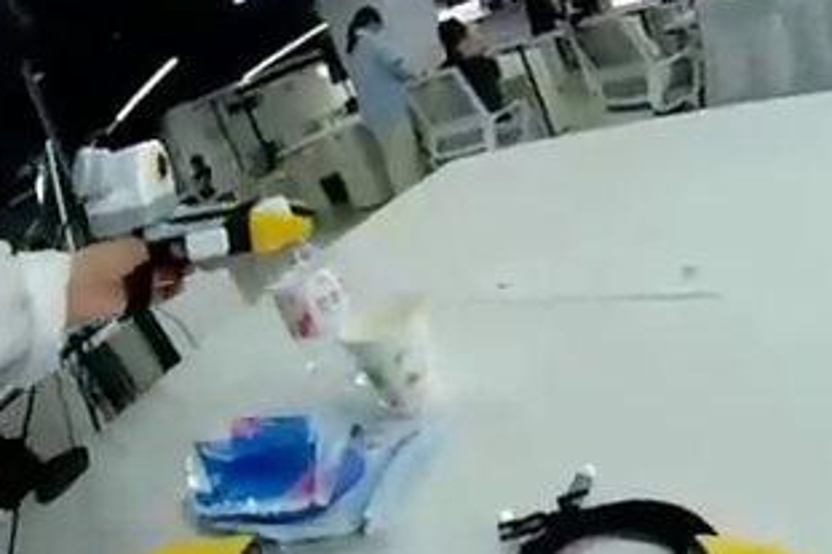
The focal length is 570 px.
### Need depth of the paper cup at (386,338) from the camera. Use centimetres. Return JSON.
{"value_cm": 40.9}

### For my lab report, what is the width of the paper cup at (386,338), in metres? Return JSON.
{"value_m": 0.059}

